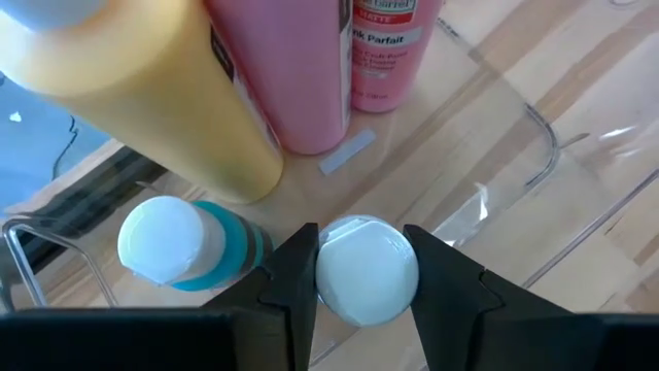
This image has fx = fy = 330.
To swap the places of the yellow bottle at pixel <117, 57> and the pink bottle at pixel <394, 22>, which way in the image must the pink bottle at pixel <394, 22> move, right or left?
Left
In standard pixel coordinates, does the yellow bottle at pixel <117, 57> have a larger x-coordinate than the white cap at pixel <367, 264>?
No
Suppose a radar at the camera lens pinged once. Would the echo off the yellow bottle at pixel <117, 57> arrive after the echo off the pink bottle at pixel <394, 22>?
No
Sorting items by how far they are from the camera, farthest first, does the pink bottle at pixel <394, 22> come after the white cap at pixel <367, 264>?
No
